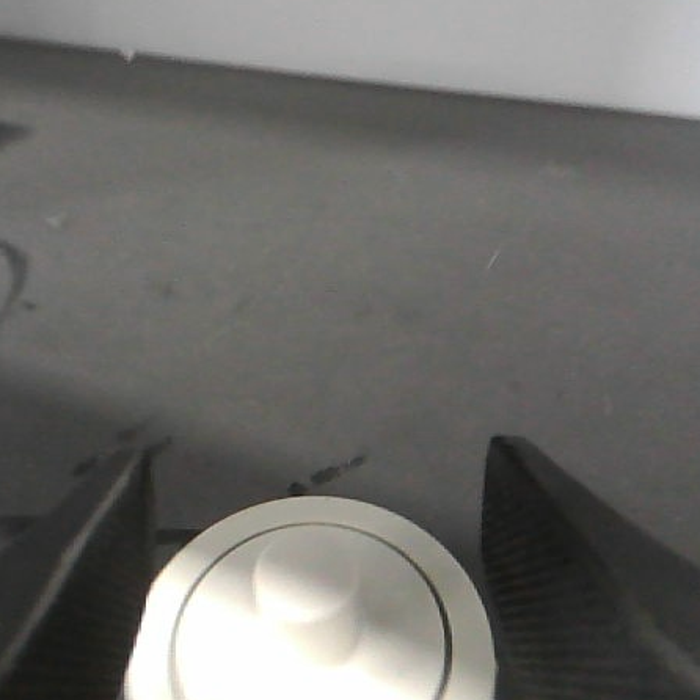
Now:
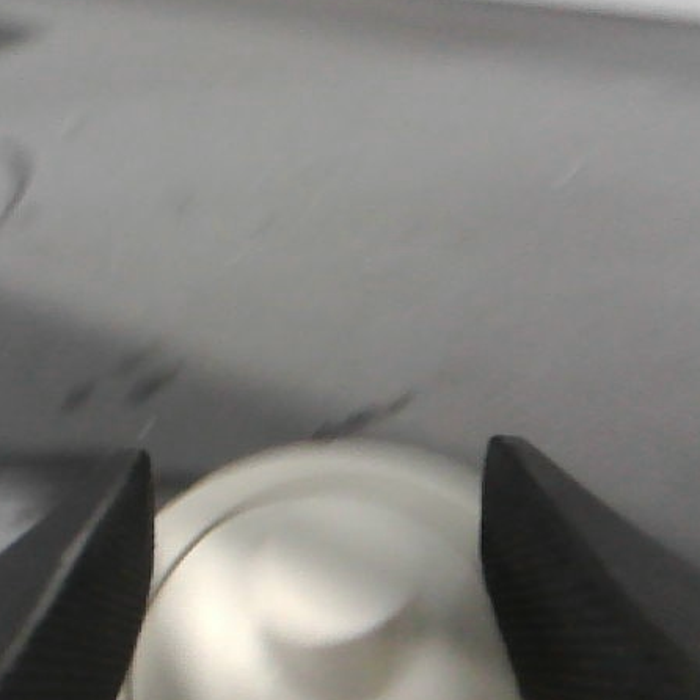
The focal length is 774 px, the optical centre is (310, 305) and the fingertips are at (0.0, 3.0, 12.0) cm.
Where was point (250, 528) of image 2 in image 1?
[241, 559]
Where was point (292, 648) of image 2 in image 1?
[283, 626]
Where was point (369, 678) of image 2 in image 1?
[342, 646]
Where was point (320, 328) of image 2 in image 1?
[290, 398]
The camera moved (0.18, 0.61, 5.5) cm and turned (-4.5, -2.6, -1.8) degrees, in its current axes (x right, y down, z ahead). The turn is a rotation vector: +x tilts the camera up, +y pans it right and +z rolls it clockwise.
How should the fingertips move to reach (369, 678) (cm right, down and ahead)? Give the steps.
Same point in image 1: (342, 646)
Lens distortion: small
Without the rotation = (342, 646) rotated by (4.5, 2.6, 1.8) degrees = (366, 578)
Shift in y = 578 - 678 = -100 px
Pixels from centre = 578 - 305 = 273 px
Depth = (focal length × move down - pixels from centre × move ahead) / shift = (774 × 0.61 - 273 × 5.5) / (-100) = (472.14 - 1501.5) / (-100) = -1029.36 / (-100) = 10.3 cm
Right of the camera = (x - centre x) × depth / focal length = (369 - 310) × 10.3 / 774 = 0.8 cm
Down from the camera = (y - centre y) × depth / focal length = (678 - 305) × 10.3 / 774 = 5.0 cm
From the fingertips = (right, down, depth) - fingertips = (0.8, 5.0, 10.3) - (0.0, 3.0, 12.0) = (0.8, 2.0, -1.7) cm
If I closed now, would that point be between the fingertips? maybe
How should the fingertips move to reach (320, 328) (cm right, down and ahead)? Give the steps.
Same point in image 1: (290, 398)
Lens distortion: small
Without the rotation = (290, 398) rotated by (4.5, 2.6, 1.8) degrees = (323, 337)
Shift in y = 337 - 328 = 9 px, too small to triangulate
Depth ≈ 31.3 cm
Right of the camera = (x - centre x) × depth / focal length = (320 - 310) × 31.3 / 774 = 0.4 cm
Down from the camera = (y - centre y) × depth / focal length = (328 - 305) × 31.3 / 774 = 0.9 cm
From the fingertips = (right, down, depth) - fingertips = (0.4, 0.9, 31.3) - (0.0, 3.0, 12.0) = (0.4, -2.1, 19.3) cm
If I closed now, would that point be between the fingertips? no
